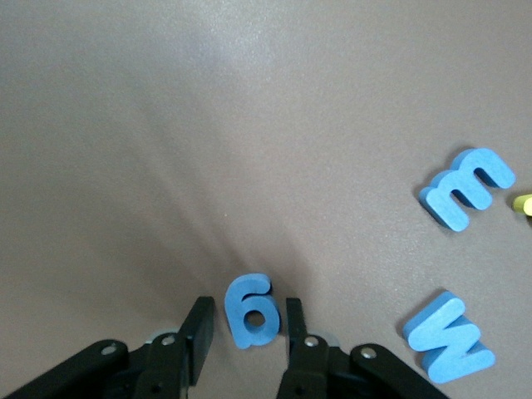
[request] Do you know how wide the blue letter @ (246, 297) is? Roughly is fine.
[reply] 24 mm.
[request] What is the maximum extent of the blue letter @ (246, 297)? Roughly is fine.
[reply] 34 mm.
